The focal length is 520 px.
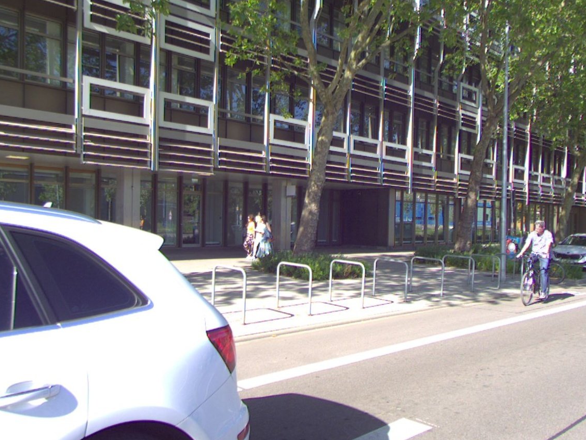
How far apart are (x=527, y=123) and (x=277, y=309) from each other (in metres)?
33.2

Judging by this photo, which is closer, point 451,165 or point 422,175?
point 422,175

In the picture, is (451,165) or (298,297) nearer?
(298,297)

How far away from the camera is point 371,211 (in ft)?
93.5

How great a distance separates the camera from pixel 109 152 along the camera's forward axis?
15500 mm

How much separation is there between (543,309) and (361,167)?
14.3 m

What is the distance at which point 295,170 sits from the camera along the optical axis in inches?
835

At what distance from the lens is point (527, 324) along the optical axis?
28.7 feet

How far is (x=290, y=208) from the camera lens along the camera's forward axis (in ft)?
75.4

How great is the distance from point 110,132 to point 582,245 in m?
18.7

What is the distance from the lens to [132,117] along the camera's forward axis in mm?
16011

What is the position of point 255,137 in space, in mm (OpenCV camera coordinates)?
(-1551, -3248, 21022)

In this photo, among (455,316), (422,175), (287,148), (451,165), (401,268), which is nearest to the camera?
(455,316)

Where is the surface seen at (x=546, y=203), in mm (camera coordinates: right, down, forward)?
(20285, -1284, 43038)

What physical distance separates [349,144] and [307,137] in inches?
109

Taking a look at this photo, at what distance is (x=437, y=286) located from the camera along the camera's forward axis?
13584mm

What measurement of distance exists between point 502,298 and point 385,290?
264cm

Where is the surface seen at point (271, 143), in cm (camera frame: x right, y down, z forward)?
(-85, -287, 2021)

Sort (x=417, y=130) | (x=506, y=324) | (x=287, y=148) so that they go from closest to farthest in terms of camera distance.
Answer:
(x=506, y=324), (x=287, y=148), (x=417, y=130)

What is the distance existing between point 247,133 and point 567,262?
12.4 meters

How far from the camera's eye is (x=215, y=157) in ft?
59.9

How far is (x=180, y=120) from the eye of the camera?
18374mm

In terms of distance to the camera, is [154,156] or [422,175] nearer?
[154,156]
